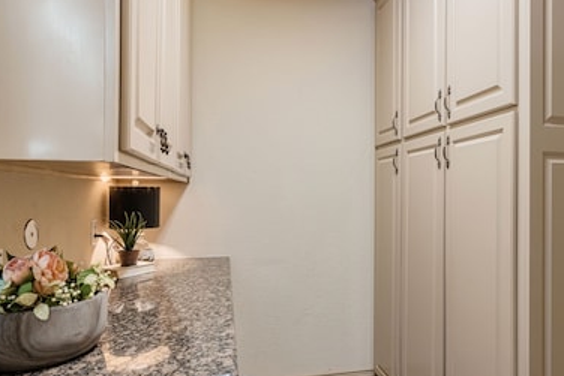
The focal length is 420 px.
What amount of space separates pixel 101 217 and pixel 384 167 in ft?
4.98

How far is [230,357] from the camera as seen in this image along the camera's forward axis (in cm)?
90

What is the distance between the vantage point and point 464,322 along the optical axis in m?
1.54

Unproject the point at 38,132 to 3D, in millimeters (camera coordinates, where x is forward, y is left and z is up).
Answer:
(841, 439, 102)

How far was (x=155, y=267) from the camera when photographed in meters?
2.17

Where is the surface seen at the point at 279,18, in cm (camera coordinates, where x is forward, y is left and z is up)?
(252, 0, 101)

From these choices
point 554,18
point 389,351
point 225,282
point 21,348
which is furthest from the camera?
point 389,351

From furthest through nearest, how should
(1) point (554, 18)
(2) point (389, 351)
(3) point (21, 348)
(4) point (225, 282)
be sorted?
(2) point (389, 351) > (4) point (225, 282) > (1) point (554, 18) > (3) point (21, 348)

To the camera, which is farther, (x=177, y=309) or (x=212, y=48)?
(x=212, y=48)

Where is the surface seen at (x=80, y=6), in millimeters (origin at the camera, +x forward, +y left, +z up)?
(851, 371, 342)

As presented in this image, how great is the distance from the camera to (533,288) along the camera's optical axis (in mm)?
1192

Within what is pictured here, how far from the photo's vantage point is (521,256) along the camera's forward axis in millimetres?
1222

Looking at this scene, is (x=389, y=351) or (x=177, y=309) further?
(x=389, y=351)

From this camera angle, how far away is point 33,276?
0.84 m

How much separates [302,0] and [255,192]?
1.19 meters

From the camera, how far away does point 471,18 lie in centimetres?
148

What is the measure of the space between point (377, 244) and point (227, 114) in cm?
119

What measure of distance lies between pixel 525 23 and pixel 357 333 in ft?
6.48

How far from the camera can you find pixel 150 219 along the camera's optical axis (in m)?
2.20

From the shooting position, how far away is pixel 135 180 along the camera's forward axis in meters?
2.19

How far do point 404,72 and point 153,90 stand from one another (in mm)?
1376

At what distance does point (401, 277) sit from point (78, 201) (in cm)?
155
